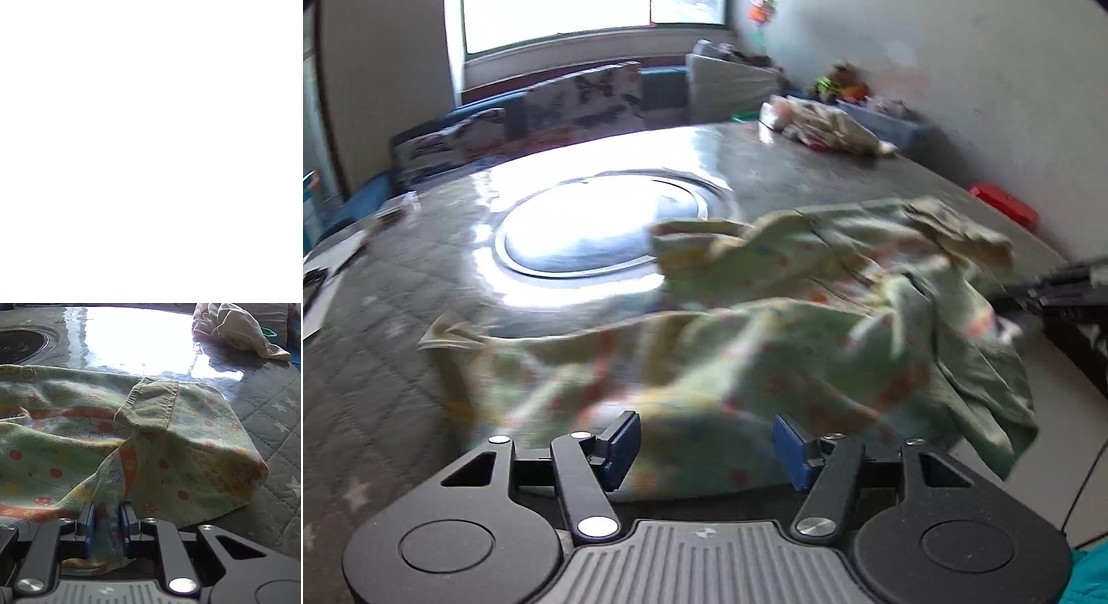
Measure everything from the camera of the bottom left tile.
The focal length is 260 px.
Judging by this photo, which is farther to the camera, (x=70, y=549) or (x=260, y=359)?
(x=260, y=359)

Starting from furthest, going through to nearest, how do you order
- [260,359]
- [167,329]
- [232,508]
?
1. [167,329]
2. [260,359]
3. [232,508]

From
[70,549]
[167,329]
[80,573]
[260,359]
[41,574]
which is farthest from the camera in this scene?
[167,329]

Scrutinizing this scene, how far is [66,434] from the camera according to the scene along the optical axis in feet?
0.724

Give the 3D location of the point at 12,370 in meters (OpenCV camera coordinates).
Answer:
(-0.158, -0.098, 0.260)

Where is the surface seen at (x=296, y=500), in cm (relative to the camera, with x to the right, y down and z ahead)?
(13.4, 4.1, 20.6)

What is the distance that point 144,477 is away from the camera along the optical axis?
0.182 meters

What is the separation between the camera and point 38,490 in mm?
175

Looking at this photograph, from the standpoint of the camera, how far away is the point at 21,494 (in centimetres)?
16.8

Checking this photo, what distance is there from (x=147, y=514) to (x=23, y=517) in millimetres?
79

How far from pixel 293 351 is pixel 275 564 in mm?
2002

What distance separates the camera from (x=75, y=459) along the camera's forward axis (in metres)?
0.197

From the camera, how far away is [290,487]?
217 millimetres

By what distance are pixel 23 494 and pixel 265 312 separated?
2.116 meters

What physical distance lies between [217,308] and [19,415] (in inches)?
19.04

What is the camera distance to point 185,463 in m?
0.192

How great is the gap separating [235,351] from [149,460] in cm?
38.0

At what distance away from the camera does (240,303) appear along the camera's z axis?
5.435ft

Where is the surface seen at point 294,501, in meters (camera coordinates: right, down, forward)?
(0.130, 0.042, 0.205)

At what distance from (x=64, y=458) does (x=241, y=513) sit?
0.144 metres

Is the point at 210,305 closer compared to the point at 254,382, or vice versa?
the point at 254,382

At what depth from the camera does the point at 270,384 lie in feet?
1.224

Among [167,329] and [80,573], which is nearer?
[80,573]
